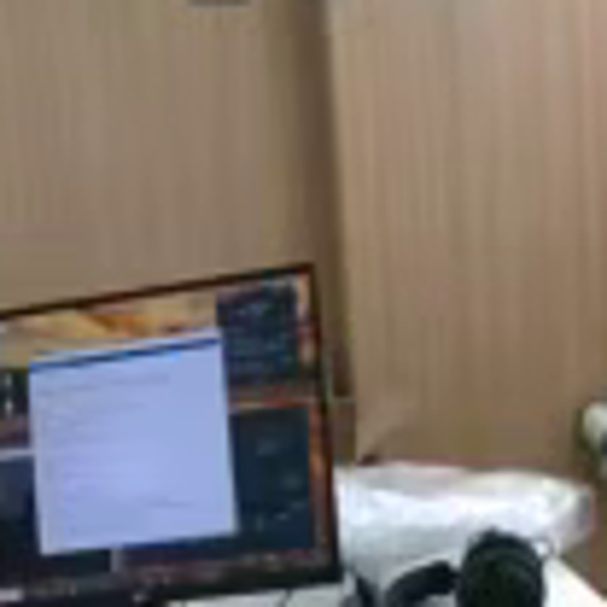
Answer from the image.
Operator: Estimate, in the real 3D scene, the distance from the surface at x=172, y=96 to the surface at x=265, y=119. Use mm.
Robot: They're about 320 mm apart.
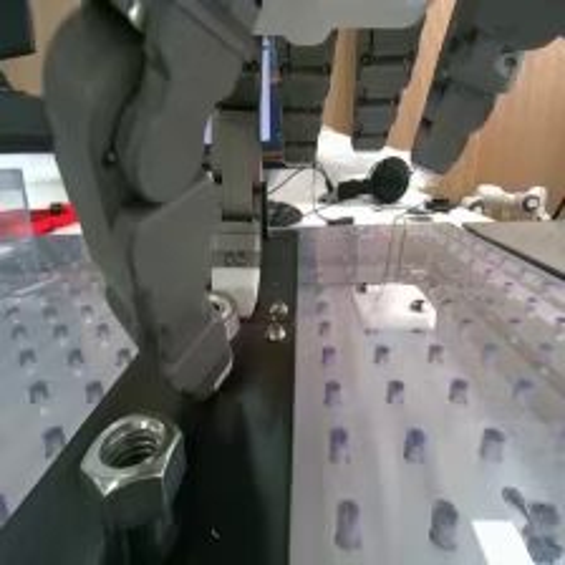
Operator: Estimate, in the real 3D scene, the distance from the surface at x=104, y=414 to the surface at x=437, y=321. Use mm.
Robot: They're about 159 mm apart.
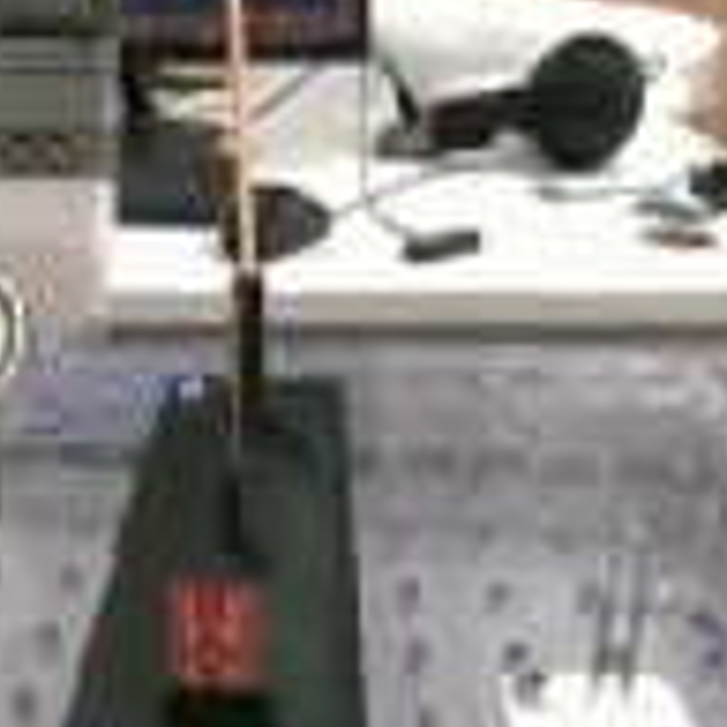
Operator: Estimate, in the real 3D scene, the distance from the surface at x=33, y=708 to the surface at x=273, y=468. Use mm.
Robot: They're about 112 mm apart.
